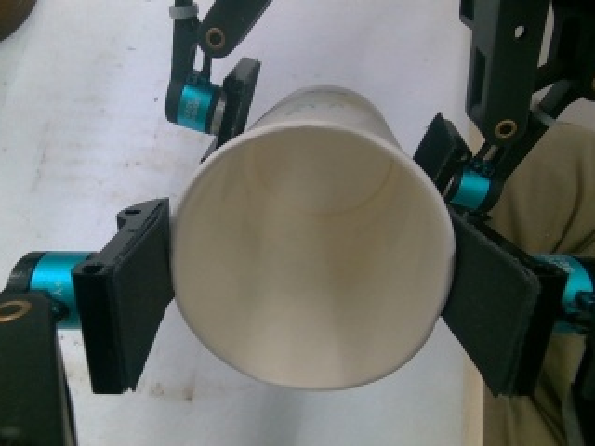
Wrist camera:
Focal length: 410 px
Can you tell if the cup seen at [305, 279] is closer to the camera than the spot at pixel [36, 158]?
yep

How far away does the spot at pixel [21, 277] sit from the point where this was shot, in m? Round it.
around 0.08 m

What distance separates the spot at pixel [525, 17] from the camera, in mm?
around 95 mm

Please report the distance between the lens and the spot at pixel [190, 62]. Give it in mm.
around 112 mm

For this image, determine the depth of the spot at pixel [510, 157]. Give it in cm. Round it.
around 12 cm

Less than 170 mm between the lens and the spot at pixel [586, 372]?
yep

